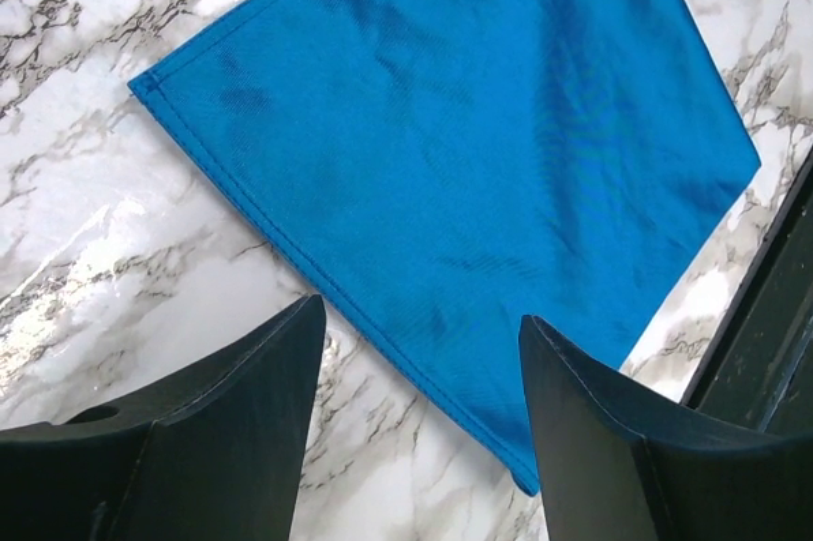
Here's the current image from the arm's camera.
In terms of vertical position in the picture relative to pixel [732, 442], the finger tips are further up.
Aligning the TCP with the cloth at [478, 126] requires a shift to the right.
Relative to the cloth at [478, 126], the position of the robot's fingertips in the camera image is lower.
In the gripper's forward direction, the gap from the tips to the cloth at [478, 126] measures 12.7 centimeters.
